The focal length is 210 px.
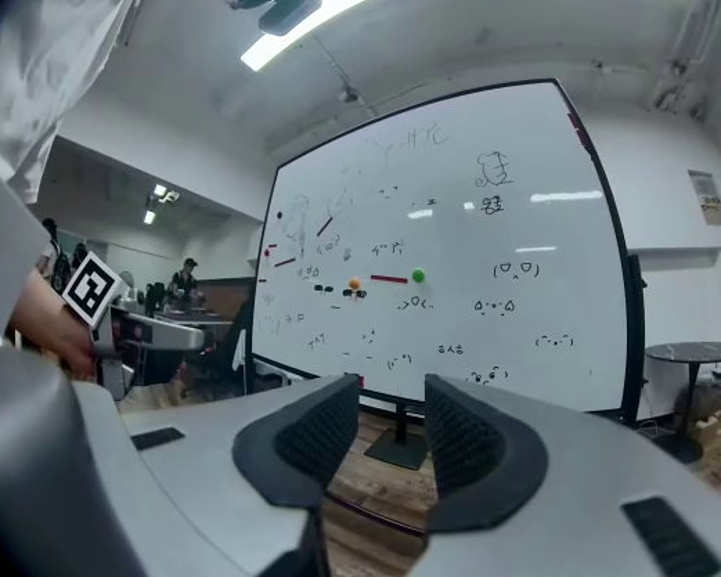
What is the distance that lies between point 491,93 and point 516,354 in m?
0.732

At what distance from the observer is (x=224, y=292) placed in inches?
120.35

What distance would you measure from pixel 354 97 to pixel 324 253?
6.066 feet

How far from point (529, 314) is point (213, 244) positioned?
4365 mm

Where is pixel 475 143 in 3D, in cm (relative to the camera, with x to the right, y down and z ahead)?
(29.5, -38.5, 42.2)

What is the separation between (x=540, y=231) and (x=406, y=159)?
1.368 feet

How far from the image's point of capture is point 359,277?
583mm

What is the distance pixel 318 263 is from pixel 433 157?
1.567ft

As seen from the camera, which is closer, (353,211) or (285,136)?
(353,211)

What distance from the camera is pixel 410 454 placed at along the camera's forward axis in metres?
1.247

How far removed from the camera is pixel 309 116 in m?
2.124

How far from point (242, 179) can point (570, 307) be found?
3291 millimetres

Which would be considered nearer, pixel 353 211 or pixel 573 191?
pixel 573 191

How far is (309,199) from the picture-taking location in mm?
750

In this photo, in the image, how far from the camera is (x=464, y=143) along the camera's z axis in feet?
1.441

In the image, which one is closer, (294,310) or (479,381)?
(479,381)

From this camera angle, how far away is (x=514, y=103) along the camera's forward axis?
35.6 centimetres

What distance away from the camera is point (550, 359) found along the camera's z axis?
302 millimetres

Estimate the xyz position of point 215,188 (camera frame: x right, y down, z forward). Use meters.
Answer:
(-1.833, -1.182, 2.196)

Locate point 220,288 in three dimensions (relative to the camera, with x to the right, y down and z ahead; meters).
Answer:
(-2.266, 0.027, 3.132)

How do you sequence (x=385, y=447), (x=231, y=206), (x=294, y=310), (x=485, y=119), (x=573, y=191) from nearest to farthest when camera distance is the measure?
(x=573, y=191) < (x=485, y=119) < (x=294, y=310) < (x=385, y=447) < (x=231, y=206)

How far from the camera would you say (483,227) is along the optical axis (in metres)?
0.403

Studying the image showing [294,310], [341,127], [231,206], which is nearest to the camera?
[294,310]
